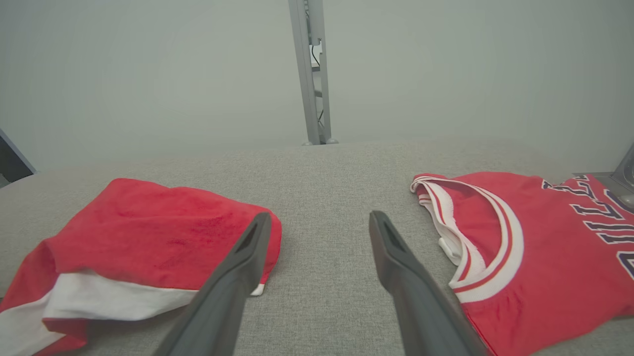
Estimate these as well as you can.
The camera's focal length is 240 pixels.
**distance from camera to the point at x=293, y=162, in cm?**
About 39 cm

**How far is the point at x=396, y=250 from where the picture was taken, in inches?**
About 3 in

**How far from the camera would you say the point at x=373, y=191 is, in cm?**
About 30 cm

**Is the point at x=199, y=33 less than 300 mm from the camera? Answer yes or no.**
No

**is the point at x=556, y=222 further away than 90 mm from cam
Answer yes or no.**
Yes

